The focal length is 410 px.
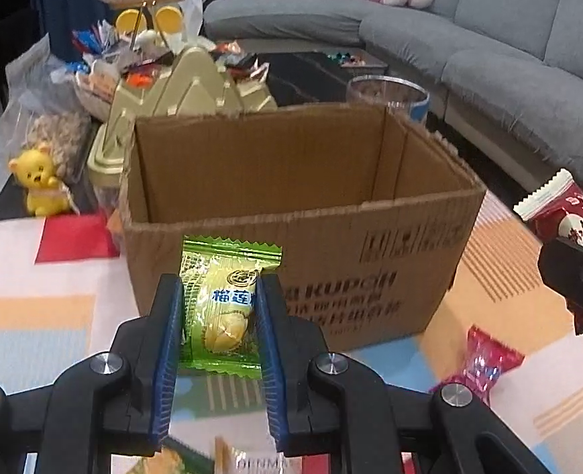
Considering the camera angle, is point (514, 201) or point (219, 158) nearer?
point (219, 158)

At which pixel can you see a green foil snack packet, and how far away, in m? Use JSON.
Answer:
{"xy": [227, 304], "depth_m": 0.116}

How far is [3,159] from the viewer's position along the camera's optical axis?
4.320ft

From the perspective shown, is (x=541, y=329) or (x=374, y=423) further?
(x=541, y=329)

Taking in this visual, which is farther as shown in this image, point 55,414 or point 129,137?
point 129,137

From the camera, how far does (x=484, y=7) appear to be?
1.66 metres

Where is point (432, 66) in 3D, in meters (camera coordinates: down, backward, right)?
(-0.585, -1.337, 0.529)

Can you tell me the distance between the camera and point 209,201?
1.208 feet

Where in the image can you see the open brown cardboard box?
(290, 209)

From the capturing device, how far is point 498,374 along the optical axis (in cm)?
28.2

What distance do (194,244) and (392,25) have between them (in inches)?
70.28

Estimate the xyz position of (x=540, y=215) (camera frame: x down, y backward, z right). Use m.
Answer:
(-0.005, -0.138, 0.096)

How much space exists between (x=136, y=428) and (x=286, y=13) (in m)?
1.98

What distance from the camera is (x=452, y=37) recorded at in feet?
4.49

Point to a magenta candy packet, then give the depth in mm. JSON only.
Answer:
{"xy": [485, 363], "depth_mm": 289}

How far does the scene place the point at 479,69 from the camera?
1.12 meters

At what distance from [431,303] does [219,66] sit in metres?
0.28

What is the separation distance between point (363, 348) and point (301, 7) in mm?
1878

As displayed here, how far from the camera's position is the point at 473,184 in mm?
268

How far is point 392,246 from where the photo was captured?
25.6 cm
